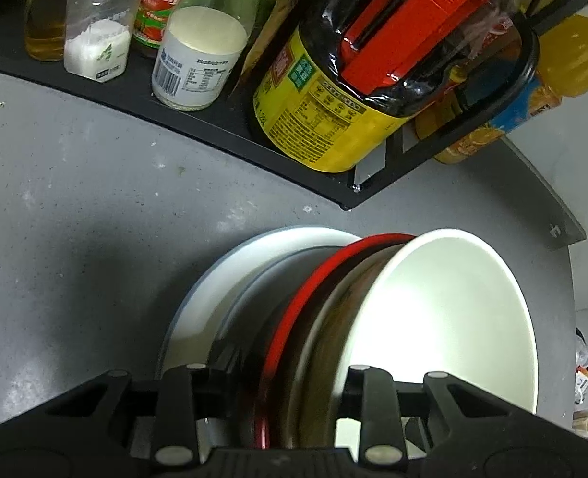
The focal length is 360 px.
distance from camera to point (424, 47)?
A: 12.1 in B: 3.9 in C: 6.8 in D: 2.2 in
C: 6.8 in

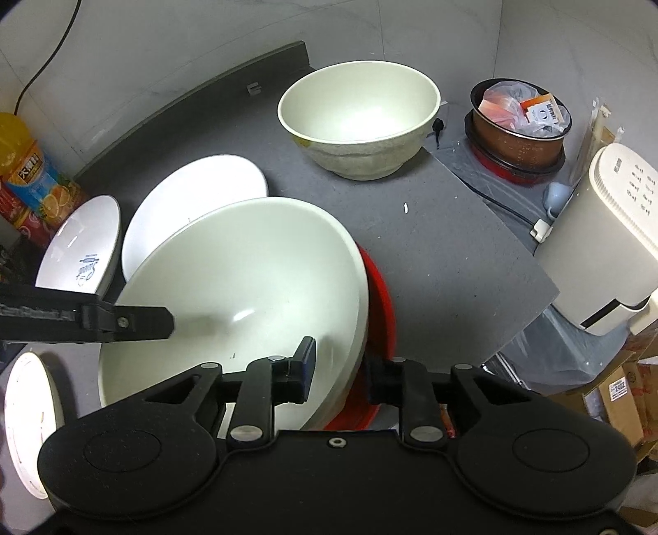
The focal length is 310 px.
distance from camera to point (364, 100)?
A: 11.6 in B: 20.4 in
A: 11.6 in

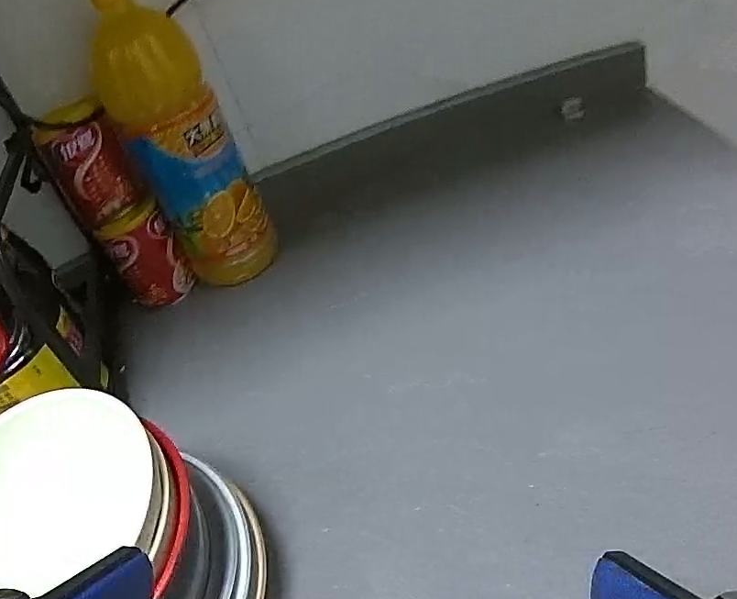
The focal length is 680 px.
distance from camera to point (114, 16)?
A: 10.4 in B: 17.5 in C: 29.2 in
B: 17.5 in

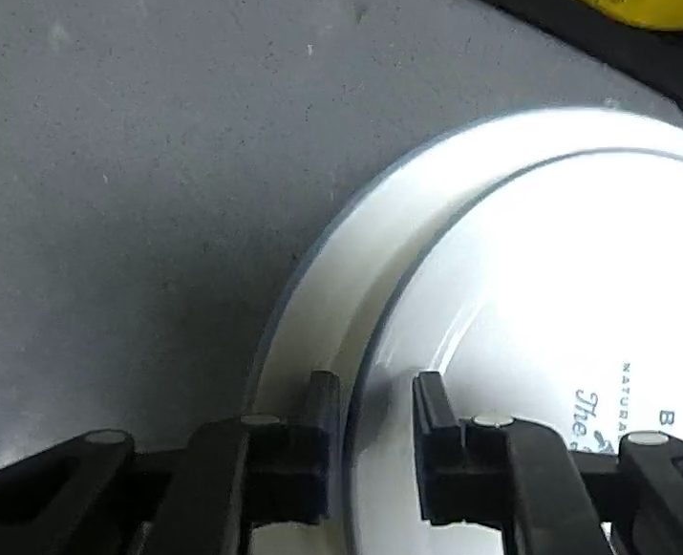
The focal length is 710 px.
distance from camera to point (48, 380)?
A: 7.5 in B: 69.6 in C: 33.2 in D: 15.8 in
A: 7.5 in

